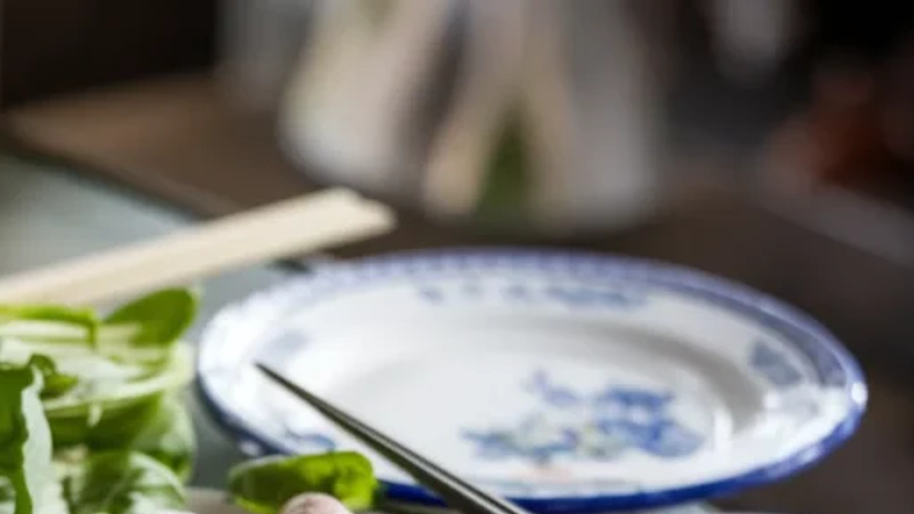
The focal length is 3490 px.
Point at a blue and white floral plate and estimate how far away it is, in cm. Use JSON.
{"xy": [543, 377], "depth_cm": 102.9}
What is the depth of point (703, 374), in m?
1.03
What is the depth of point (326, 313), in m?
1.05
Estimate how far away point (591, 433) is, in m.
0.99
